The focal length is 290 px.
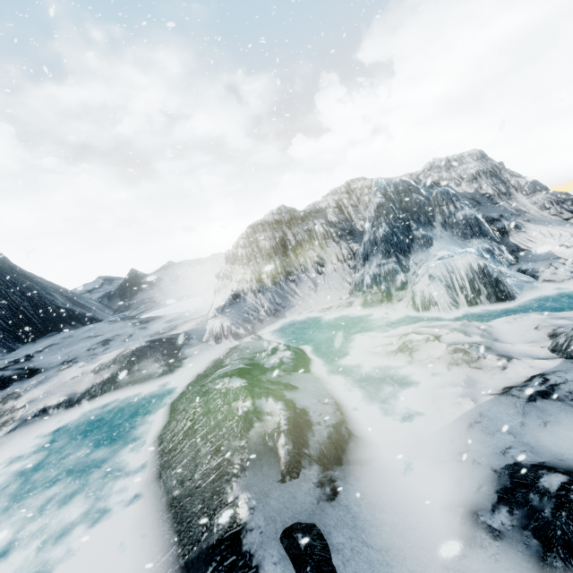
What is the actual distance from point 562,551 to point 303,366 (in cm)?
536

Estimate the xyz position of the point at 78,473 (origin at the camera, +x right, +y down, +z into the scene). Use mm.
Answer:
(-4638, 4159, 6383)

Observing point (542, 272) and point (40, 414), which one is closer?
point (40, 414)

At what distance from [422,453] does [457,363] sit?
2490mm

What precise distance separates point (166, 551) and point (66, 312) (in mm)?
27715

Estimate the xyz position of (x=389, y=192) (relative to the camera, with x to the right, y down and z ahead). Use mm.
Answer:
(5613, -5172, 15688)

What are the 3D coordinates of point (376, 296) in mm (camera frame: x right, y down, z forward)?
(3649, 417, 11617)

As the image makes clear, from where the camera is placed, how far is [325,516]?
3.66 metres

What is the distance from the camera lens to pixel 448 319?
29.5ft

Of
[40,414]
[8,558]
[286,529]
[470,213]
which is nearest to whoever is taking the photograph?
[286,529]

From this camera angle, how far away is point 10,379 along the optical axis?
1325 centimetres

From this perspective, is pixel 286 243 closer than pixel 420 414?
No

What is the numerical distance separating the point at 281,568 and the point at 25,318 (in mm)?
28237

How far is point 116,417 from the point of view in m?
8.40

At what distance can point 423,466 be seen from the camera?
4.33 m

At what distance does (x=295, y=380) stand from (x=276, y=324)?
570 cm

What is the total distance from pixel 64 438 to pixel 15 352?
16976 millimetres

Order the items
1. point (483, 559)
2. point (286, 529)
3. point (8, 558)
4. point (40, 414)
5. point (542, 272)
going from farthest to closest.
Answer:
point (542, 272) → point (40, 414) → point (8, 558) → point (286, 529) → point (483, 559)

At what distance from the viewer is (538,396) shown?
184 inches

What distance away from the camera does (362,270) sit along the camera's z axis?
45.6 ft

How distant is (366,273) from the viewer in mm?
13344

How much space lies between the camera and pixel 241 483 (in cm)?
429

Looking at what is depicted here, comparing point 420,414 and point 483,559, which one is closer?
point 483,559
